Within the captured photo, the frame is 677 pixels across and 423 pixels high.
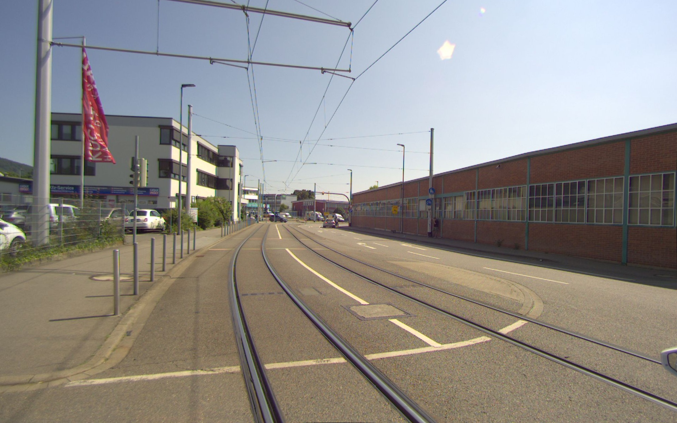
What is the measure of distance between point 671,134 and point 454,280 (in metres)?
11.7

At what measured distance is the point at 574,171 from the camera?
16677mm

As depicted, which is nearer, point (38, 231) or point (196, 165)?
point (38, 231)

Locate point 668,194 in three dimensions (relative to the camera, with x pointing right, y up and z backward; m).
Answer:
(12.36, 0.70, -13.11)

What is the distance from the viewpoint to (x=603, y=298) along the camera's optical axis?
7.08 metres

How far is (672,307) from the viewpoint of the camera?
6.57m

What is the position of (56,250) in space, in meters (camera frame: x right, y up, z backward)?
(-7.72, -0.94, -9.41)

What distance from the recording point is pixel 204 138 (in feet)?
160

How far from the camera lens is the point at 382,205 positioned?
147 feet

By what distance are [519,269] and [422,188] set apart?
866 inches

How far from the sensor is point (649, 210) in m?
13.9

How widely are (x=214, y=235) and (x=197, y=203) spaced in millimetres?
10571

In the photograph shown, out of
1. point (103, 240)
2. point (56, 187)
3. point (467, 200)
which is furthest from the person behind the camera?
point (56, 187)

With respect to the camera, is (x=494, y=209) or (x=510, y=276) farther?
(x=494, y=209)

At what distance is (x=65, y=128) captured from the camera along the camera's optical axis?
36.6 meters

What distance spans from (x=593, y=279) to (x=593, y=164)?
8277mm

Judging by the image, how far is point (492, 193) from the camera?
2364 cm

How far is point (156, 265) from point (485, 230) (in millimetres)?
19844

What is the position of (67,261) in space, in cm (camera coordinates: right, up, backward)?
(-685, -115, -868)

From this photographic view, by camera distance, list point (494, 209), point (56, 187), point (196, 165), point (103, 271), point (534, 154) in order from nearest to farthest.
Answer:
point (103, 271), point (534, 154), point (494, 209), point (56, 187), point (196, 165)

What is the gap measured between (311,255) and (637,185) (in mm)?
13666

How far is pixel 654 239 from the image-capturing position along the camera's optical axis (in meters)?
13.5

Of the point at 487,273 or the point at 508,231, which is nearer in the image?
the point at 487,273
